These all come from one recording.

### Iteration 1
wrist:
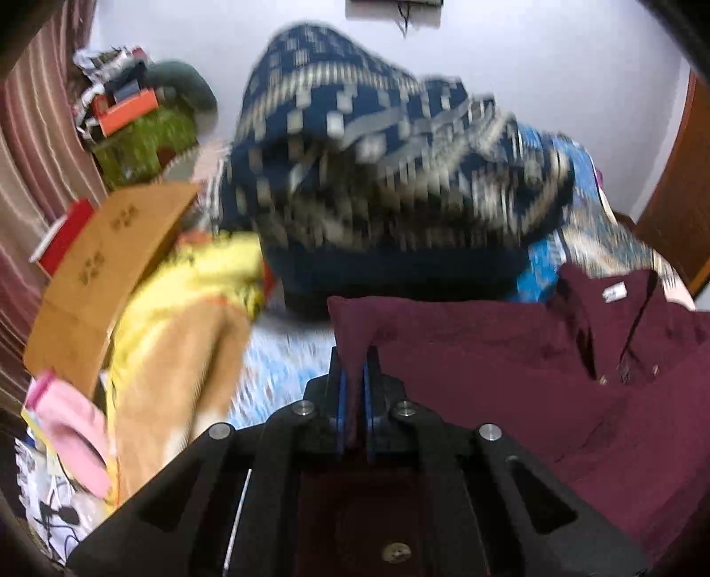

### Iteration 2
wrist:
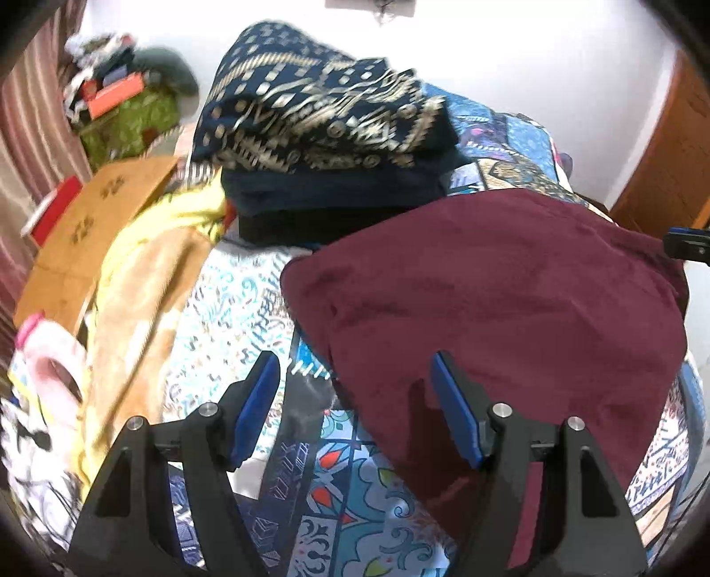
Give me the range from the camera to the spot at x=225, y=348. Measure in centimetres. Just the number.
23.3
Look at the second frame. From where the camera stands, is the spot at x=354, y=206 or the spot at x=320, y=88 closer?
spot at x=320, y=88
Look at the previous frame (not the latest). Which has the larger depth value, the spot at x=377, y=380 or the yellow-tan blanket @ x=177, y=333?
yellow-tan blanket @ x=177, y=333
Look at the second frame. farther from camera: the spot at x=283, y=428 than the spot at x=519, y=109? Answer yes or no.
No.
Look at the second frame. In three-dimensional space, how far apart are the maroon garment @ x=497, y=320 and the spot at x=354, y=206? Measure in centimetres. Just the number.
18.0
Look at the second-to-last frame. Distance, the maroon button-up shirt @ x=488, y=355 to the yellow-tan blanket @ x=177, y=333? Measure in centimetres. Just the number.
23.2
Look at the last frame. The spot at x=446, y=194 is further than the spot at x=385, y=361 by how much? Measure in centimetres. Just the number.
14.7
